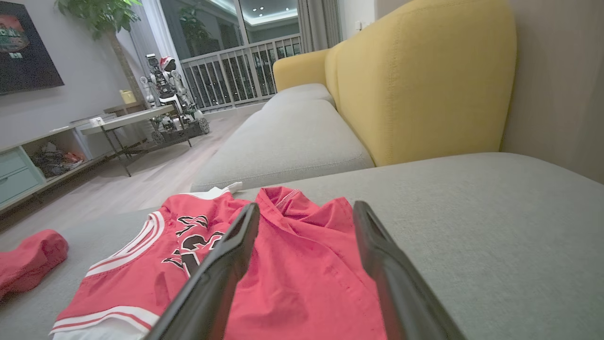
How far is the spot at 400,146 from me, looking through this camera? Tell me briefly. In camera coordinates, the spot at 400,146 has a depth of 59.6 centimetres.
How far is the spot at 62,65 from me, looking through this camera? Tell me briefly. In camera coordinates, the spot at 62,65 has a depth of 228.8 centimetres.
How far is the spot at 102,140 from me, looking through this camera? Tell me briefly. In camera coordinates, the spot at 102,140 has a depth of 229.4 centimetres.
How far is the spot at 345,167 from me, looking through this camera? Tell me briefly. In camera coordinates, the spot at 345,167 has a depth of 64.1 centimetres.
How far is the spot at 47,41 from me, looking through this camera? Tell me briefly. In camera coordinates, the spot at 47,41 has a depth of 215.0 centimetres.
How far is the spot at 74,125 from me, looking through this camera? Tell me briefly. In camera coordinates, the spot at 74,125 has a depth of 200.0 centimetres.
